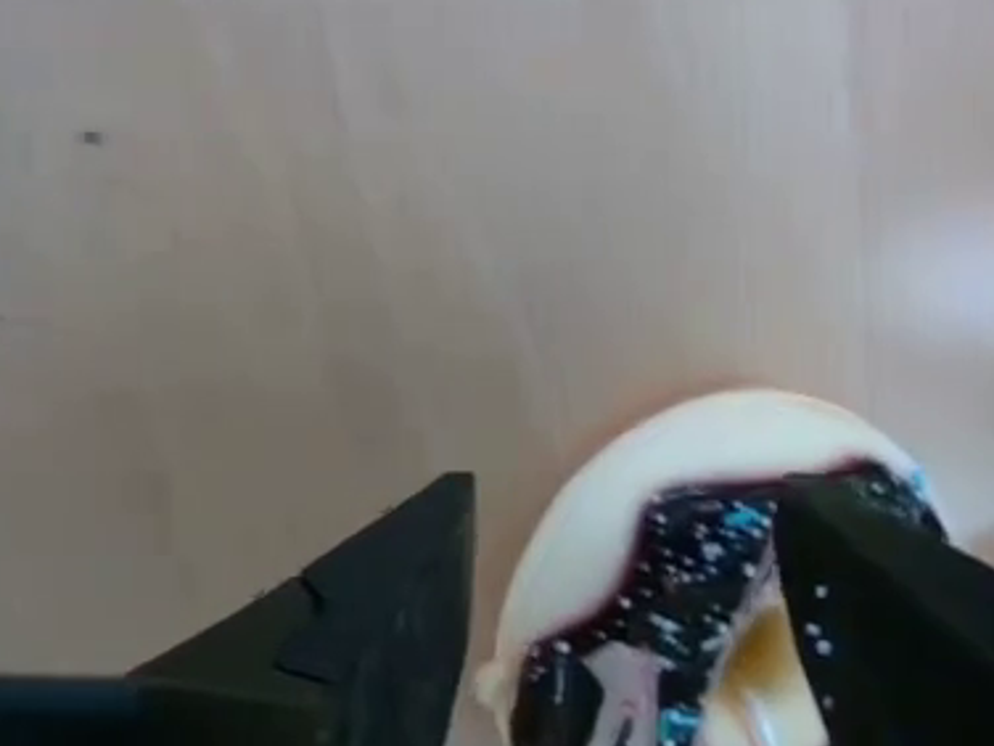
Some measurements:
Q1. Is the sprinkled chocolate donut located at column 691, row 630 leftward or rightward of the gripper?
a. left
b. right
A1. b. right

